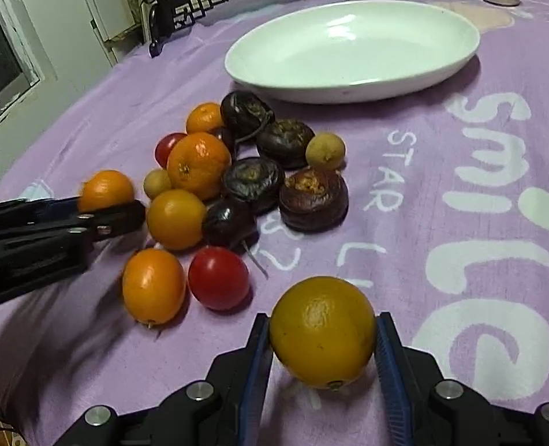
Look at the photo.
### What's the distance from my viewpoint to the point at x=346, y=298 (cm)?
10.8

### Does the point at x=523, y=116 appear closer to the camera than the point at x=105, y=15 in this picture?
yes

### I'm wondering how far the point at x=523, y=116 is from the point at x=105, y=15. (Unit: cm)
167.7

